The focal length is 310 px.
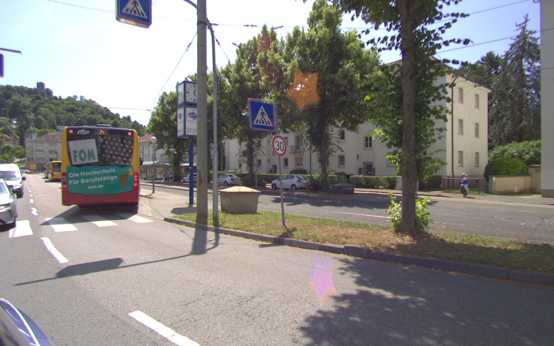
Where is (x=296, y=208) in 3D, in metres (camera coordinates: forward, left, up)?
(14.47, -0.90, -1.59)

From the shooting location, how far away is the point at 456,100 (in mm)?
6025

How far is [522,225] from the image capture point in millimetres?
9899

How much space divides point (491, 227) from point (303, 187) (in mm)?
16659

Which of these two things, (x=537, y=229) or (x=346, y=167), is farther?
(x=346, y=167)

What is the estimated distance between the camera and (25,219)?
1084 cm

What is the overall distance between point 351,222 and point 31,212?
41.4ft

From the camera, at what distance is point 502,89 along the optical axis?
132 feet

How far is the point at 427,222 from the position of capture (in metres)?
6.91

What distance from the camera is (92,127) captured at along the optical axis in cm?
1130

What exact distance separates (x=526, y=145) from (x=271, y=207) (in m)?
32.1

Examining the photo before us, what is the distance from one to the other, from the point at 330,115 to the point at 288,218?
13.7m

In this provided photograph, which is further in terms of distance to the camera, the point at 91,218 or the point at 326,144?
the point at 326,144

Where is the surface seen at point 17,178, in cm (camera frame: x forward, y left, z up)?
(2193, 1816, -40)

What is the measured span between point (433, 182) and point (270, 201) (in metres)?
16.0

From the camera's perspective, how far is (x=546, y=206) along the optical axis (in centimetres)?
1644

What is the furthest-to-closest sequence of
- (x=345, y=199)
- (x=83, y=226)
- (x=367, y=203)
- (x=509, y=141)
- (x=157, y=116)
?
1. (x=157, y=116)
2. (x=509, y=141)
3. (x=345, y=199)
4. (x=367, y=203)
5. (x=83, y=226)

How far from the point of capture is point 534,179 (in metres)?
29.2

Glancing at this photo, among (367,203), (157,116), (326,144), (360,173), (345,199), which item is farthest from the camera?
(157,116)

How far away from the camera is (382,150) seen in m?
32.5

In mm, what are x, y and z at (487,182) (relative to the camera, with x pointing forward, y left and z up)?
(23246, -15500, -683)

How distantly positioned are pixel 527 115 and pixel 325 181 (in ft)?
97.2

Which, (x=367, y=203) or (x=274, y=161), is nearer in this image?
(x=367, y=203)
